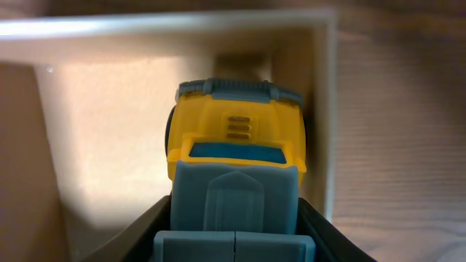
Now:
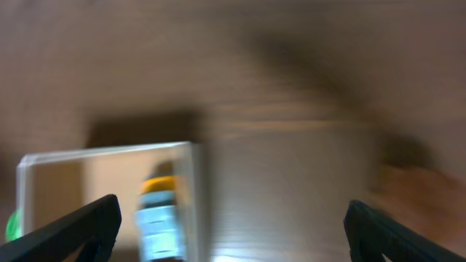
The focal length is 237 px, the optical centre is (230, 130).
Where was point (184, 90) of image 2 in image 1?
out of view
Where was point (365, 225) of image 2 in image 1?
on the gripper
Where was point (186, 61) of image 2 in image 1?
out of view
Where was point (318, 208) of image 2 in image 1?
[461, 174]
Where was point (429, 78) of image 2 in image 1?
out of view
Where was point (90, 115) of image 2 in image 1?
out of view
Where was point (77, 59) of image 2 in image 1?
out of view
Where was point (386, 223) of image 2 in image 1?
on the gripper
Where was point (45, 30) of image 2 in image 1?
out of view
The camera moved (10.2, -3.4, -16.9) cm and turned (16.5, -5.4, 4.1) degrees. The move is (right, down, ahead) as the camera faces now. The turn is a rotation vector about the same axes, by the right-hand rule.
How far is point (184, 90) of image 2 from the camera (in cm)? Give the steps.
In image 1: out of view, so can't triangulate
Depth ≈ 37.0 cm
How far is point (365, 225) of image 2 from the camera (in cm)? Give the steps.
In image 1: it moves with the camera, so can't triangulate
Depth ≈ 8.2 cm
